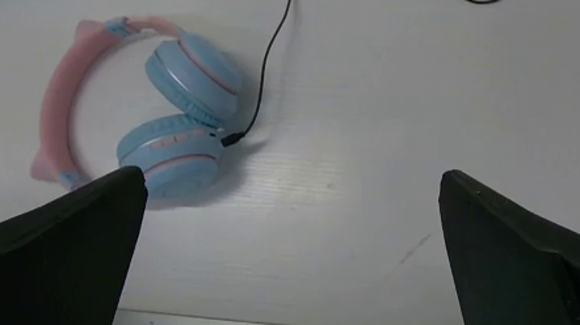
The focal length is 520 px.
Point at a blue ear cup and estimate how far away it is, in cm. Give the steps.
Position in the image: (176, 151)
Edges: (154, 120), (190, 193)
Size in pixels = √((190 - 154)² + (193 - 120)²) = 81 px
Actual size ≈ 6.9 cm
Distance = focal length × actual size / size in pixels = 520 × 6.9 / 81 = 44.3 cm
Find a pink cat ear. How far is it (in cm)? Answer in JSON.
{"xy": [85, 26], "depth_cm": 54.0}
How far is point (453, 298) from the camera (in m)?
0.410
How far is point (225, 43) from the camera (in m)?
0.501
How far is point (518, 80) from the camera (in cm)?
43.4
